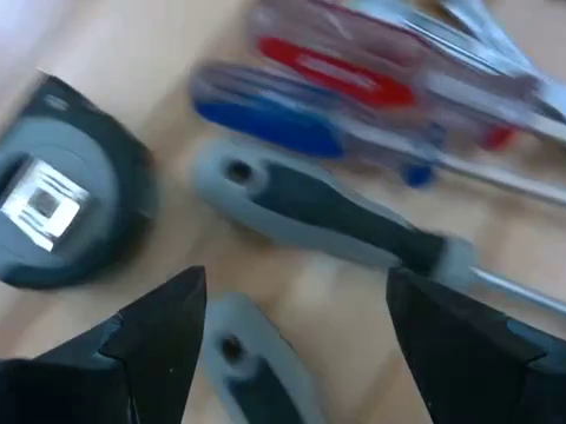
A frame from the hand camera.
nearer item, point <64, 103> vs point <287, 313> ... Point <64, 103>.
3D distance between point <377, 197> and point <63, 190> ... 11.0 cm.
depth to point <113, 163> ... 11.9 cm.
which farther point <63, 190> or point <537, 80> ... Point <537, 80>.
